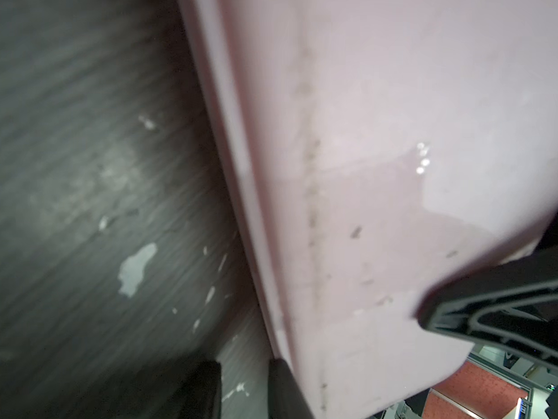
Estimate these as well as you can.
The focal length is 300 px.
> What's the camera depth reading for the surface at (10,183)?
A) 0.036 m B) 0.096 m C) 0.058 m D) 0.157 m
A
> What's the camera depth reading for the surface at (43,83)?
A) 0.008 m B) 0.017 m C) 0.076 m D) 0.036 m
D
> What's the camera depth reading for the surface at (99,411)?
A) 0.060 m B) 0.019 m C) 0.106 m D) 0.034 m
A
